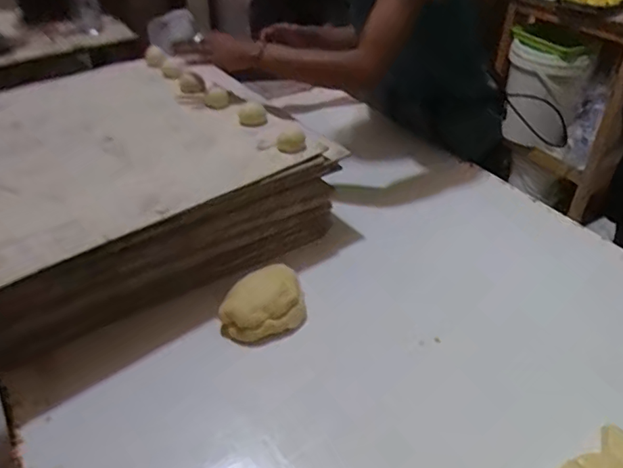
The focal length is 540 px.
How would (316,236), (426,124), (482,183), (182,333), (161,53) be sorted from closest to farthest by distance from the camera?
(182,333)
(316,236)
(482,183)
(161,53)
(426,124)

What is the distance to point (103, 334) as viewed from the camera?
2.657 feet

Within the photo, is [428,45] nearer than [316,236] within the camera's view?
No

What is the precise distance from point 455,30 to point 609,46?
3.269 ft

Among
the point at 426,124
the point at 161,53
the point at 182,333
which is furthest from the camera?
the point at 426,124

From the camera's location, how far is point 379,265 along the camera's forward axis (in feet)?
3.594

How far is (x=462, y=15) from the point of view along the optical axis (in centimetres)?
139.6

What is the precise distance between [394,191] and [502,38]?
1.549 m

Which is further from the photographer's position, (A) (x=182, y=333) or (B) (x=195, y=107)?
(B) (x=195, y=107)

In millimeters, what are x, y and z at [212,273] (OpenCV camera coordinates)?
(-163, 66, 892)

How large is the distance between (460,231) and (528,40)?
60.75 inches

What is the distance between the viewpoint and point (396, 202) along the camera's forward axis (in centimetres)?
111.9

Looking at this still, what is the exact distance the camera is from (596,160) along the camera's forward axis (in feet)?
7.246

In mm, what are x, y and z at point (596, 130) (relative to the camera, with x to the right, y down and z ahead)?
(1180, -429, 2195)

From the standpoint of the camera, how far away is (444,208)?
115.3 centimetres

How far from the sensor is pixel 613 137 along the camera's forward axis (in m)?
2.134

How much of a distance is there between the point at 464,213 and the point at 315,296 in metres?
0.375

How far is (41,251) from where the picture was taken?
76.2 centimetres

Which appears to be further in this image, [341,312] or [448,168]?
[448,168]

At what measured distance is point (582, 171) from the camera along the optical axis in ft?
7.405

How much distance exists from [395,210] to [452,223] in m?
0.138

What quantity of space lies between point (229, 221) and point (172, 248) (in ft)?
0.362

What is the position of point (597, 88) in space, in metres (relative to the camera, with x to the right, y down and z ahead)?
(1.174, -0.596, 2.170)
